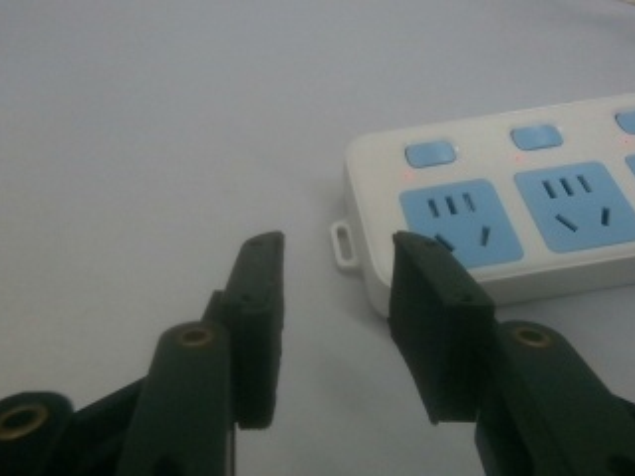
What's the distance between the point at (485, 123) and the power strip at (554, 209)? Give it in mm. 45
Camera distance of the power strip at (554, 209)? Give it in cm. 15.2
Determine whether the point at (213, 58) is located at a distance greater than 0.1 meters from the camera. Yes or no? yes
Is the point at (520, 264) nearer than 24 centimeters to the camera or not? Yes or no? yes
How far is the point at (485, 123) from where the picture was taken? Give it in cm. 17.4
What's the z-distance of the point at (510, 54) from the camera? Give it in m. 0.241
